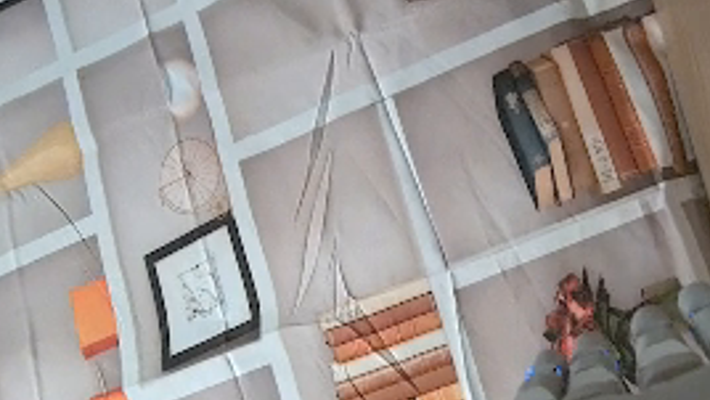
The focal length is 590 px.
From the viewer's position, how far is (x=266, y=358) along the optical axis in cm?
53.9

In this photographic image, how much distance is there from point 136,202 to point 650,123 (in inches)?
18.82

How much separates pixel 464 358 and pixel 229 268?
231 millimetres

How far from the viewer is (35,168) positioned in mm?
682

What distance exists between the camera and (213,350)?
56.1cm

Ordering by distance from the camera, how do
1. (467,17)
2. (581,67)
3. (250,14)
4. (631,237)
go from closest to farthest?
(631,237) < (581,67) < (467,17) < (250,14)

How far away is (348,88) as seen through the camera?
1.837 ft

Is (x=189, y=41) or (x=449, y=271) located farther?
(x=189, y=41)

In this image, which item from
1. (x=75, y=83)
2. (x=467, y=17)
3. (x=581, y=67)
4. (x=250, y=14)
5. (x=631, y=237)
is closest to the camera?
(x=631, y=237)

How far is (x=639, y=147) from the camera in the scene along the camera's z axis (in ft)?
1.470

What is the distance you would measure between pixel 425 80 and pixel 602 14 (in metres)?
0.164

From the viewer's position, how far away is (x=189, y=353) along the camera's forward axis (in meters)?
0.571

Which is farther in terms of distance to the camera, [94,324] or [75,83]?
[75,83]

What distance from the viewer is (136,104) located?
25.53 inches

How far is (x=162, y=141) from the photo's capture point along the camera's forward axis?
62.8 centimetres

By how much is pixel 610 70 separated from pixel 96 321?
1.686 ft

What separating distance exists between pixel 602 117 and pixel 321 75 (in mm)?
258

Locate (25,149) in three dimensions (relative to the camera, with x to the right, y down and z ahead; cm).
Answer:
(-31.5, -4.2, 69.2)

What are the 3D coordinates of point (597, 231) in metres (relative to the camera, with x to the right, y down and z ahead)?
(0.196, 0.023, 0.446)

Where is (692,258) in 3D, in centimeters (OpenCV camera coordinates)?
(26.4, 4.1, 41.5)

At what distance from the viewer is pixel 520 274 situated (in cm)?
46.4

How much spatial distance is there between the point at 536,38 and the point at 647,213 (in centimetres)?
17.1

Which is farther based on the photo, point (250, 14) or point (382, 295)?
point (250, 14)
